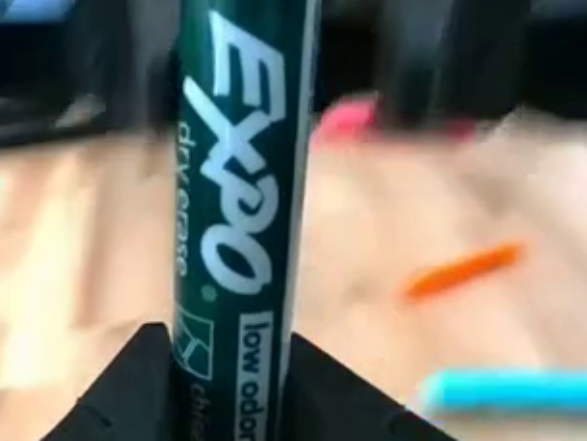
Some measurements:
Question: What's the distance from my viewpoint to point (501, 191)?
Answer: 49.5 centimeters

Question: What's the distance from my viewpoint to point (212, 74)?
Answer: 7.2 centimeters

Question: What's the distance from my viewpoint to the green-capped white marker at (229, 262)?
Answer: 7.8 centimeters

